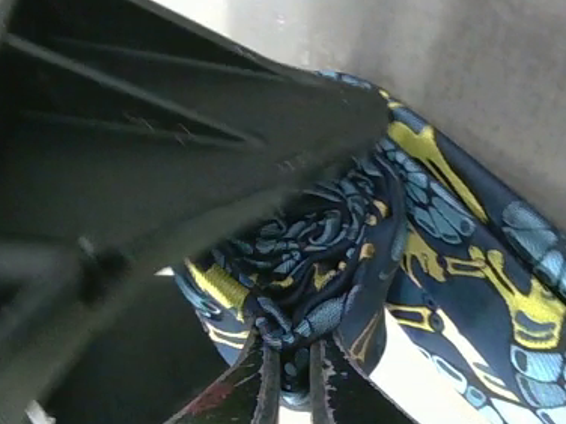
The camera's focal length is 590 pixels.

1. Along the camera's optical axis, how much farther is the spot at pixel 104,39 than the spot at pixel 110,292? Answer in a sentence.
Subtracting the depth of the spot at pixel 110,292 from that of the spot at pixel 104,39 gives 1.0 inches.
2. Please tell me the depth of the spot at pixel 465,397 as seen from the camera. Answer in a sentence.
The estimated depth of the spot at pixel 465,397 from the camera is 5.9 inches.
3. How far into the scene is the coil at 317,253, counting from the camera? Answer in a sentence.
The estimated depth of the coil at 317,253 from the camera is 5.3 inches.
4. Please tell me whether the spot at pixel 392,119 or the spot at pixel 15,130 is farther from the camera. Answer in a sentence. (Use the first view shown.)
Of the spot at pixel 392,119 and the spot at pixel 15,130, the one sitting further away is the spot at pixel 392,119.
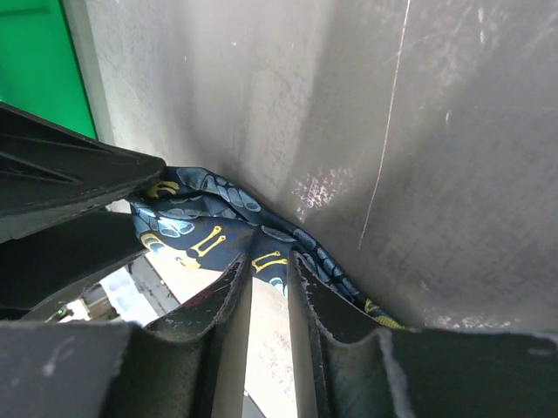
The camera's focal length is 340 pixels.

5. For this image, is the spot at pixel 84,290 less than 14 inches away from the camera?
yes
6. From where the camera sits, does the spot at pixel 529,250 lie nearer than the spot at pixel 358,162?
yes
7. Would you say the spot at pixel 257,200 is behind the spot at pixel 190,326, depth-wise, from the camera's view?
yes
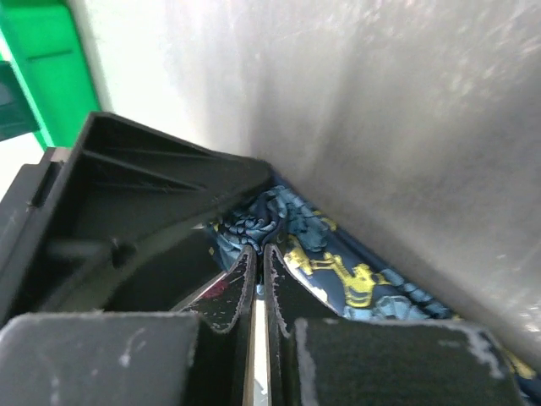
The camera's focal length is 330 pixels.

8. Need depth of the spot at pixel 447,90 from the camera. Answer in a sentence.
From the lens, the spot at pixel 447,90 is about 3.5 inches away.
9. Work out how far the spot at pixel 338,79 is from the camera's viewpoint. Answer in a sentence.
The spot at pixel 338,79 lies at roughly 4.5 inches from the camera.
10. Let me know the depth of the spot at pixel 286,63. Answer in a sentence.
Measured from the camera, the spot at pixel 286,63 is 5.1 inches away.
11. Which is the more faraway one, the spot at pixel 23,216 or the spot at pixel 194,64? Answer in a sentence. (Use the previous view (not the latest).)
Looking at the spot at pixel 23,216 and the spot at pixel 194,64, the one further back is the spot at pixel 194,64.
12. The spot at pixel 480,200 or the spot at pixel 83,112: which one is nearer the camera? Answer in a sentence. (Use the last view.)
The nearer to the camera, of the spot at pixel 480,200 and the spot at pixel 83,112, is the spot at pixel 480,200.
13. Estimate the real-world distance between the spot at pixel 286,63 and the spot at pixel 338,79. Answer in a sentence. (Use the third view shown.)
Measured in 3D, the distance from the spot at pixel 286,63 to the spot at pixel 338,79 is 1.0 inches.
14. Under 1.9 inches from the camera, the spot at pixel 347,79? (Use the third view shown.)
no
